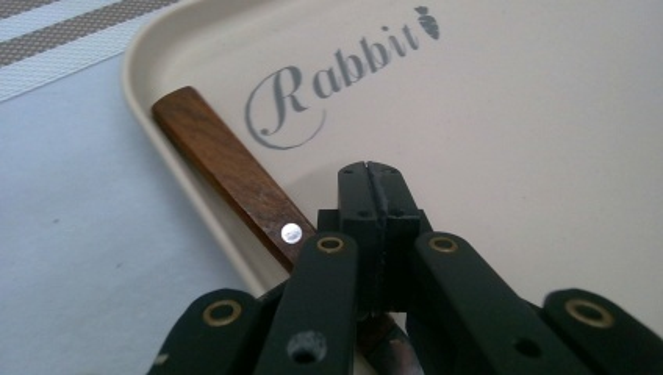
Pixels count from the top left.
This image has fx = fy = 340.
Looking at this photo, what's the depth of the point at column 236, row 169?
Roughly 10 centimetres from the viewpoint.
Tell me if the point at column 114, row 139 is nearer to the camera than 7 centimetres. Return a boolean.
False
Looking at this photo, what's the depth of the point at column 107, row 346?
Roughly 9 centimetres.
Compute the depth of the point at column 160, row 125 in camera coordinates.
It's about 11 centimetres away.
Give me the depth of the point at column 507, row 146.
I'd say 13 centimetres.
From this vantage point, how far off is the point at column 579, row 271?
Roughly 12 centimetres.
